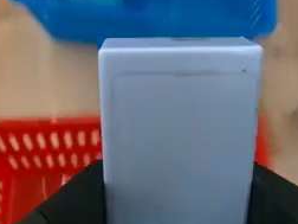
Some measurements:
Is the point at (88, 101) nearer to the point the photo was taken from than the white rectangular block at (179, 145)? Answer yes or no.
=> No
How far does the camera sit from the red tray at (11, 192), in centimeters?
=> Roughly 21.4 cm
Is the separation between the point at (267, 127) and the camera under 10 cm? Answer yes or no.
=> No
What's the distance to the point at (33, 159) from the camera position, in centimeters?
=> Roughly 20.3 cm
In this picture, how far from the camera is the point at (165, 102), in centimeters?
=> Roughly 8.3 cm
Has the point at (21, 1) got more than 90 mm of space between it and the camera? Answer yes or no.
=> Yes
